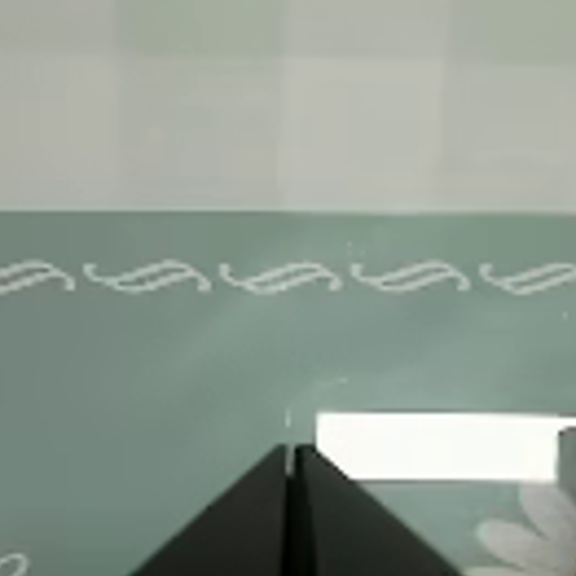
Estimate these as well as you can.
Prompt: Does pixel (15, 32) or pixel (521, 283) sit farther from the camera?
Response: pixel (521, 283)

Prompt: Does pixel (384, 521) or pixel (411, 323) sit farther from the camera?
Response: pixel (411, 323)

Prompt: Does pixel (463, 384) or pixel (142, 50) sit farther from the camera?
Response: pixel (463, 384)

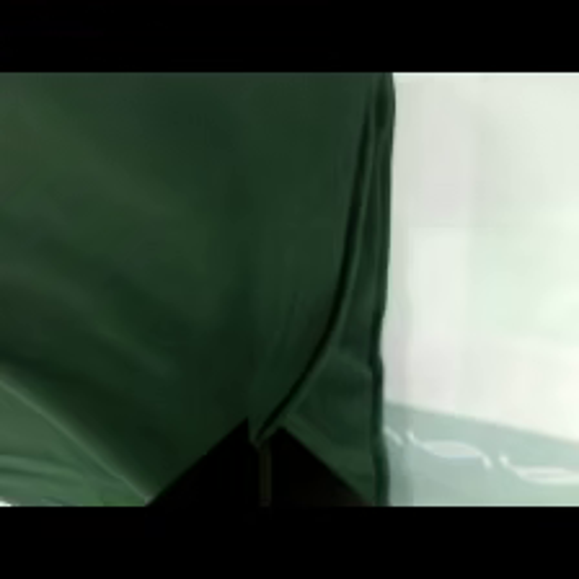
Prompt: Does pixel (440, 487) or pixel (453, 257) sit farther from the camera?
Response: pixel (440, 487)

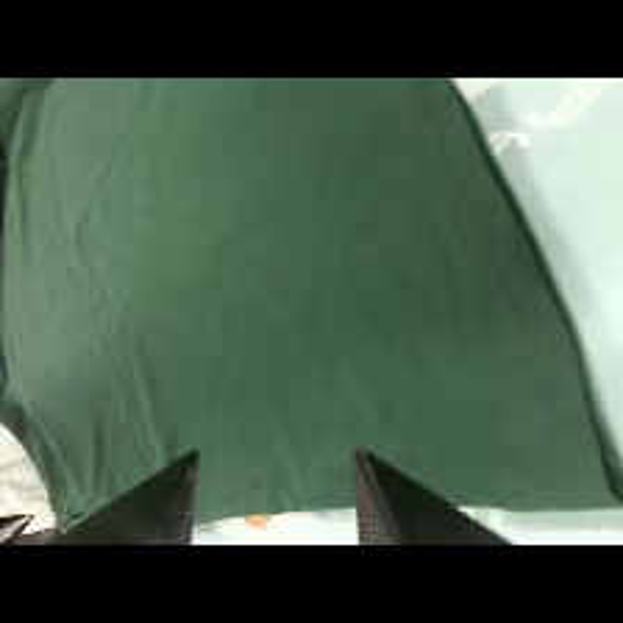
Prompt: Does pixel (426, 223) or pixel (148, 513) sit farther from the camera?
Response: pixel (426, 223)

